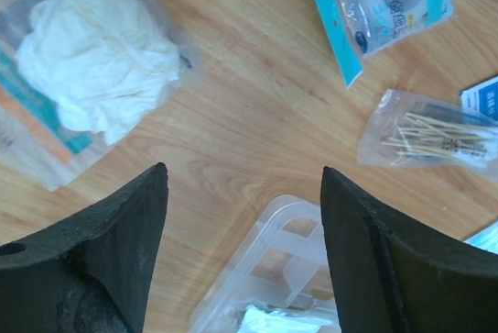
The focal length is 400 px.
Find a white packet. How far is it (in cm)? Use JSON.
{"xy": [423, 133], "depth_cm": 29.7}
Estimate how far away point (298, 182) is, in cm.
29.3
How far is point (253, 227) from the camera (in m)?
0.299
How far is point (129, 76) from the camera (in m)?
0.210
